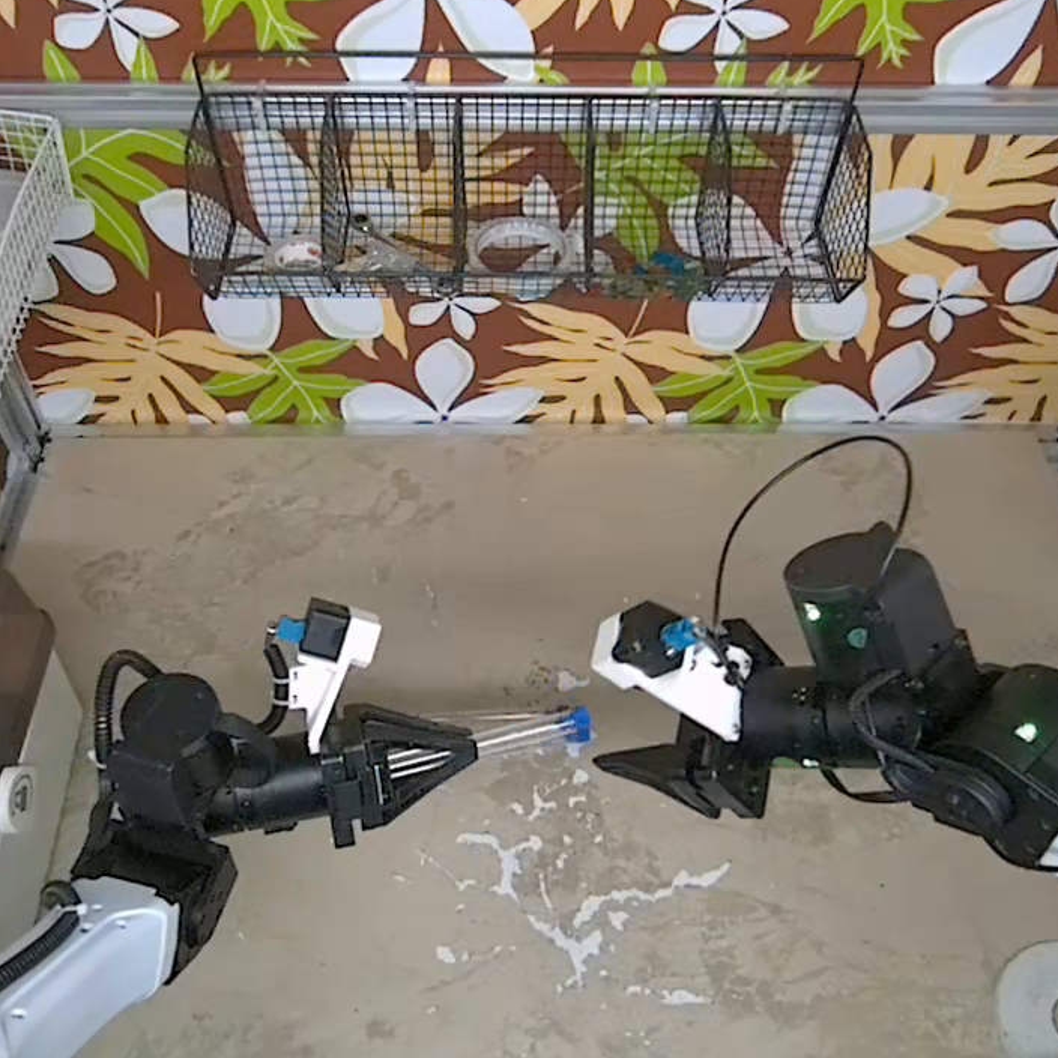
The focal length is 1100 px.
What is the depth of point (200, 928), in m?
0.649
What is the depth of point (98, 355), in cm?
118.9
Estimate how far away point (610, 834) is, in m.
0.933
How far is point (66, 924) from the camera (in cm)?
55.6
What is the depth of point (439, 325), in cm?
115.8
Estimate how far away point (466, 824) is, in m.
0.942
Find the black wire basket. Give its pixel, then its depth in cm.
(332, 178), 98.8 cm
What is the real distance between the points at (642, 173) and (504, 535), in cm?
37.5
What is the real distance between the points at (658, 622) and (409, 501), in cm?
62.8
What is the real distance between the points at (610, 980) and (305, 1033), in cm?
23.7
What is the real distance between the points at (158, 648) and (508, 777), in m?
0.358
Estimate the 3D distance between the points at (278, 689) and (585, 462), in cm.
59.7
